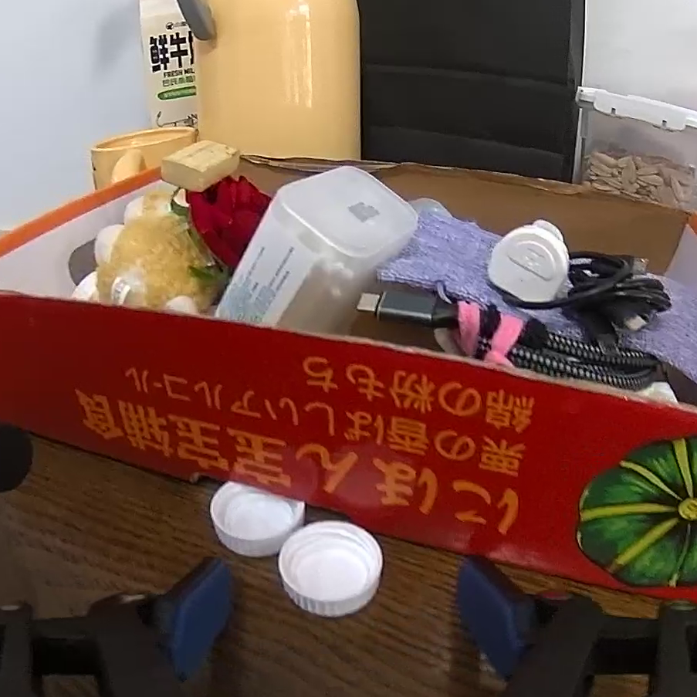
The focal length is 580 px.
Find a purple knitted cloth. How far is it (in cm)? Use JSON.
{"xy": [445, 257], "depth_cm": 21.8}
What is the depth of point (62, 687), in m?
0.126
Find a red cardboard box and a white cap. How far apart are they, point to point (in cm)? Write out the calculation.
Red cardboard box: pixel (587, 483), depth ≈ 13.8 cm
White cap: pixel (329, 563), depth ≈ 16.2 cm
Gap across the image ≈ 7.1 cm
Depth gap = 16.2 - 13.8 = 2.4 cm
Total distance = √(gap across the image² + depth gap²) = √(7.1² + 2.4²) = 7.5 cm
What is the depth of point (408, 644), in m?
0.151
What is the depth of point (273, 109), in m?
0.384
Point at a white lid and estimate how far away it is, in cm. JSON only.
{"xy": [660, 114], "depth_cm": 34.1}
